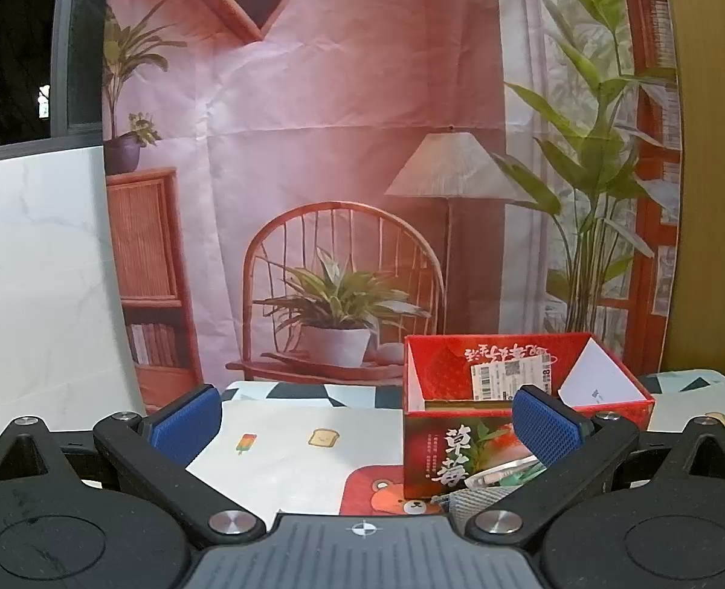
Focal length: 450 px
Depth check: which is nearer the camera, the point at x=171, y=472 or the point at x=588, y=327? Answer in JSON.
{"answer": "point at x=171, y=472"}
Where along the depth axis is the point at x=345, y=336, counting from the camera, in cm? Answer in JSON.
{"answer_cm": 87.8}
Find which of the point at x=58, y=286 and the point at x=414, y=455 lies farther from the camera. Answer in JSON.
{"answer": "point at x=58, y=286"}
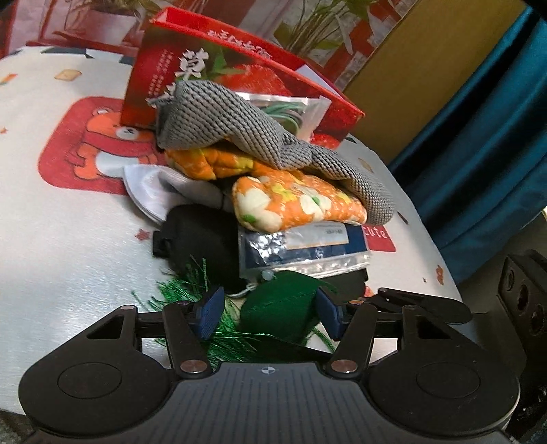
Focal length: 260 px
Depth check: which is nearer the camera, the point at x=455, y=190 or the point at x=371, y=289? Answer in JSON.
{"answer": "point at x=371, y=289"}
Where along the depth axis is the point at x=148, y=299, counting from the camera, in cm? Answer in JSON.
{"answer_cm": 15.4}
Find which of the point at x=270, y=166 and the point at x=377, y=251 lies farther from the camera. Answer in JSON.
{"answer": "point at x=377, y=251"}
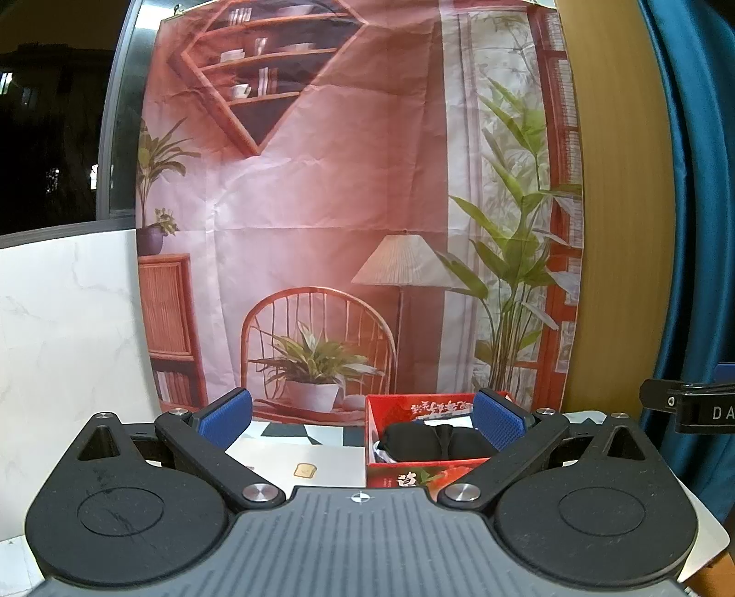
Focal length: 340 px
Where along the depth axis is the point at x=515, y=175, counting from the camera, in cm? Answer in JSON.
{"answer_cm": 71.1}
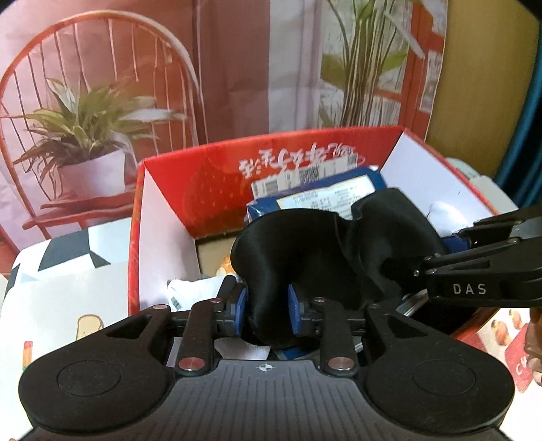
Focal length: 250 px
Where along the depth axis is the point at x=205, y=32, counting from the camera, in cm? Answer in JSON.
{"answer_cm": 26.1}
